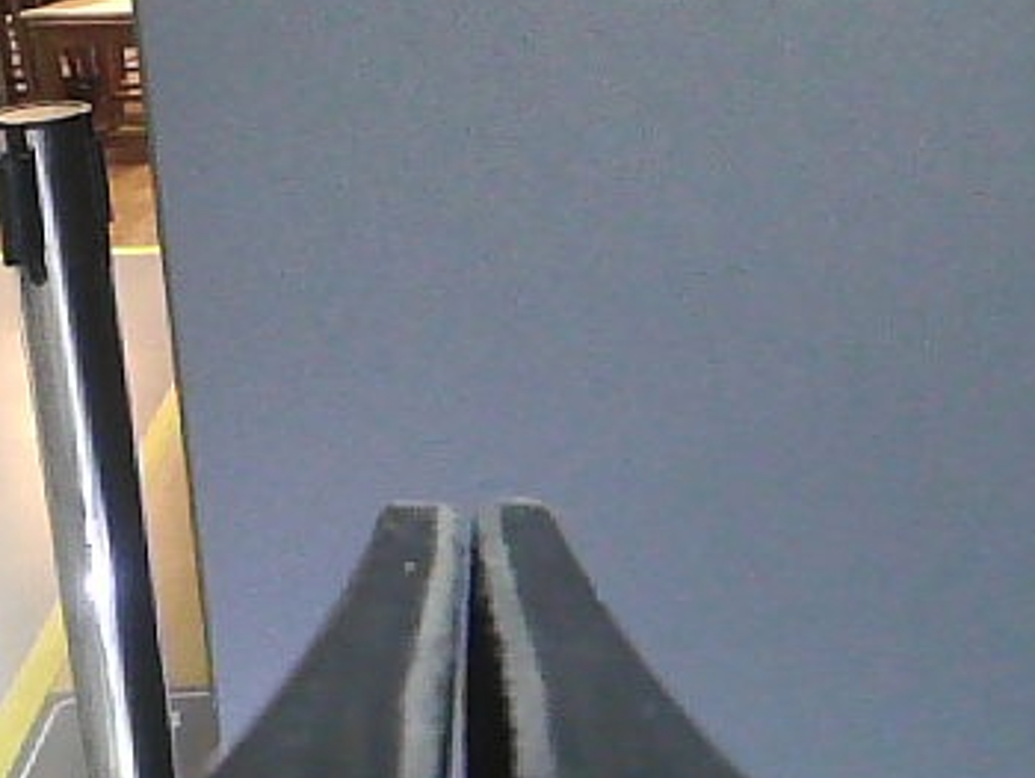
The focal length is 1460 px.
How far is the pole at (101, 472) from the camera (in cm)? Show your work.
Real size ~ 5.7 cm
Opposite edges: (46, 481), (134, 467)
Size in the image = sqrt((134 - 46)**2 + (481 - 467)**2) = 89 px
Distance from the camera = focal length * real size / size in the image = 1460 * 5.7 / 89 = 93.5 cm
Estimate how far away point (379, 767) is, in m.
0.077
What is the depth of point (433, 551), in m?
0.105
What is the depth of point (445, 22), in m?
0.492
